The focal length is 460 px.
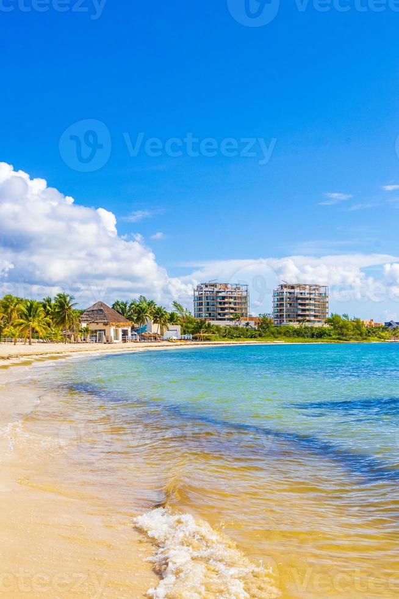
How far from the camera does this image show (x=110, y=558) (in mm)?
4359

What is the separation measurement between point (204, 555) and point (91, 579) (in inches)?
47.2

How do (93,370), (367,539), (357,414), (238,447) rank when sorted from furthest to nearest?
(93,370) → (357,414) → (238,447) → (367,539)

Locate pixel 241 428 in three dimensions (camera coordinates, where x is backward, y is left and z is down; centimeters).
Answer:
(-1201, -111, 339)

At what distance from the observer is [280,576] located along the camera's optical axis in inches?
166

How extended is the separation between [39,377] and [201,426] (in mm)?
16690

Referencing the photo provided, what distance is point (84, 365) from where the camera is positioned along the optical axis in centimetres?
3862

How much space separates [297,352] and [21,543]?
74663 mm

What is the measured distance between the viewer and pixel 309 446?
32.7 ft

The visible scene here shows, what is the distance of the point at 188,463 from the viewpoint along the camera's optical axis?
8.41 meters

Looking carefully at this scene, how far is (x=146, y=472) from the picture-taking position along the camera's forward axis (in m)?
7.86

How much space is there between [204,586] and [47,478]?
4092 mm

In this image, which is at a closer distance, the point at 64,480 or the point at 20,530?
the point at 20,530

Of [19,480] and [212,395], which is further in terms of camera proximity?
[212,395]

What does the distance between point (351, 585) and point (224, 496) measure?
103 inches

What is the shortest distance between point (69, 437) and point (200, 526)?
5.97 m

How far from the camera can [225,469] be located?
7973mm

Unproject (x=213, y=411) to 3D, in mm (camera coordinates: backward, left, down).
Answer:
(-15297, -480, 3729)

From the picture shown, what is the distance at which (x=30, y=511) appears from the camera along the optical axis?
17.9 ft

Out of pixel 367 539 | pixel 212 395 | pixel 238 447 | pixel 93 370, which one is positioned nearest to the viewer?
pixel 367 539

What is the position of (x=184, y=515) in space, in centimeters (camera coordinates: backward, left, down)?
(-564, 18, 266)

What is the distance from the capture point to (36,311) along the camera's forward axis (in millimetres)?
63250

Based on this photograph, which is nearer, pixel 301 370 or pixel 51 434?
pixel 51 434
